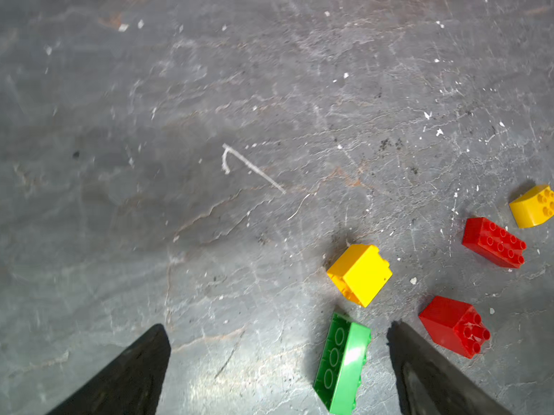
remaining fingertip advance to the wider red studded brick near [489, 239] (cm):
15.2
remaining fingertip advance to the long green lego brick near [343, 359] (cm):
5.3
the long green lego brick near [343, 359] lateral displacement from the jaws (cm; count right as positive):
5.0
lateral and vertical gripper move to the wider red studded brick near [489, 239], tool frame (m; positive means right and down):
[0.227, 0.061]
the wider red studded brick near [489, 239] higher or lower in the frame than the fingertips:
higher
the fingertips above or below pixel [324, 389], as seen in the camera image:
above
